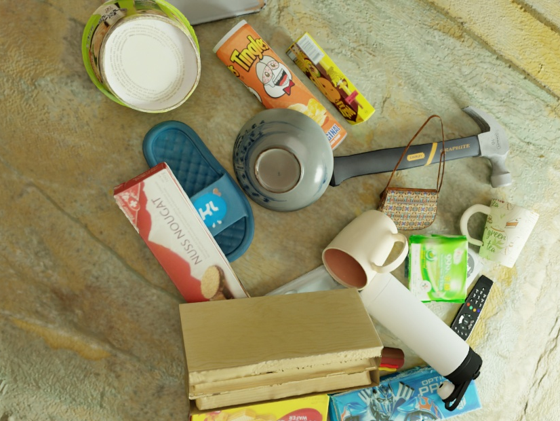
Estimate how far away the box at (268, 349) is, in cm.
83.4
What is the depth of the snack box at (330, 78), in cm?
91.4
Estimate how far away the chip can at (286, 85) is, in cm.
89.0
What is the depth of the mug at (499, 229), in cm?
102.4
